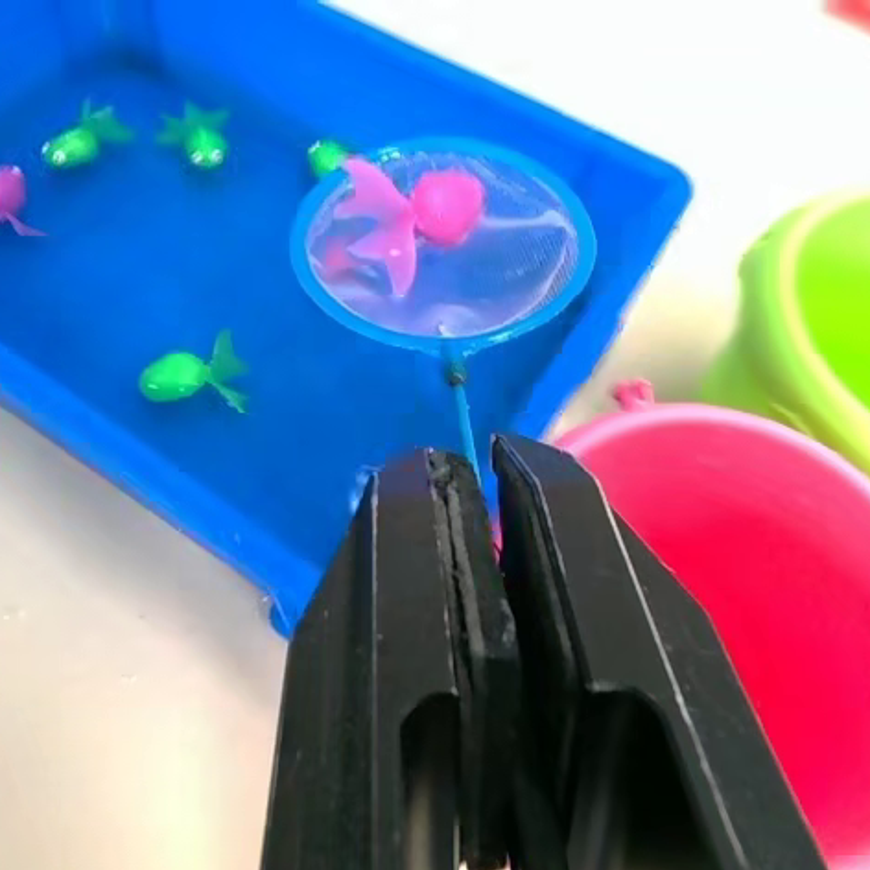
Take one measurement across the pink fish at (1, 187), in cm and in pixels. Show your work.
True size ≈ 2.2 cm
Edge pixels: (1, 166), (1, 220)
Apparent size = 220 − 166 = 54 px
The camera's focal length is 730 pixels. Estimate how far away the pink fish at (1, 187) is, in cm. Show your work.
Depth = focal length × true size ÷ apparent size = 730 × 2.2 ÷ 54 = 29.7 cm
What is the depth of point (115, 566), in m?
0.245
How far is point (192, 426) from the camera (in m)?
0.260
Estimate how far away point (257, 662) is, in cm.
23.3
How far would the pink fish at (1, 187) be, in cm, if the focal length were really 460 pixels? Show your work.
Depth = focal length × true size ÷ apparent size = 460 × 2.2 ÷ 54 = 18.7 cm
